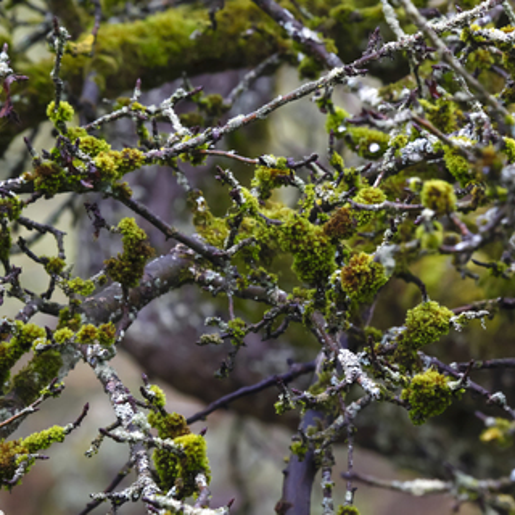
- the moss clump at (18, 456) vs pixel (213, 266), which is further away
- Pixel (213, 266).
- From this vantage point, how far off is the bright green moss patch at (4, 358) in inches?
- Around 21 inches.
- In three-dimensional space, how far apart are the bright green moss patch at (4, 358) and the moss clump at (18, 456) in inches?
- Around 3 inches.
